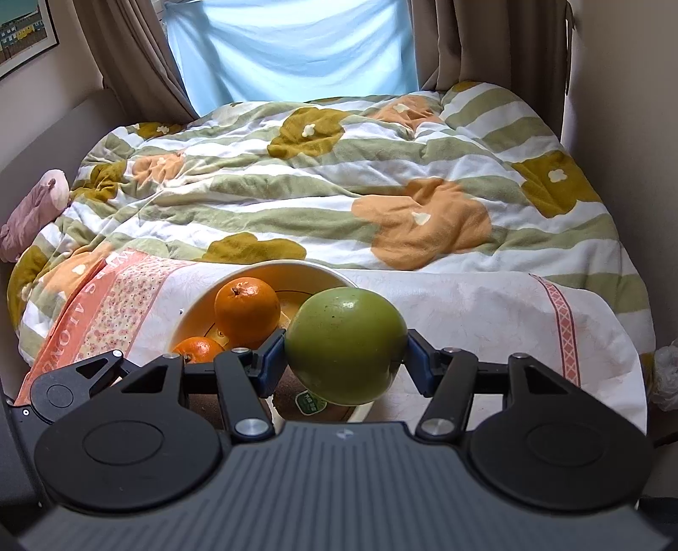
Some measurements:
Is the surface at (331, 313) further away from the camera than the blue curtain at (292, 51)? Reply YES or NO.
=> NO.
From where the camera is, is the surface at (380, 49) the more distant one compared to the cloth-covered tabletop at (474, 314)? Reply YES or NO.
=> YES.
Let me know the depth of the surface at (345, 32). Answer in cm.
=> Approximately 110.0 centimetres.
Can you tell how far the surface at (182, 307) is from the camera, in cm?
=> Approximately 33.1 centimetres.
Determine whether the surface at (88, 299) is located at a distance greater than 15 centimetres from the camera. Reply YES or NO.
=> YES.
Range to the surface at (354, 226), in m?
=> Approximately 0.616 metres.
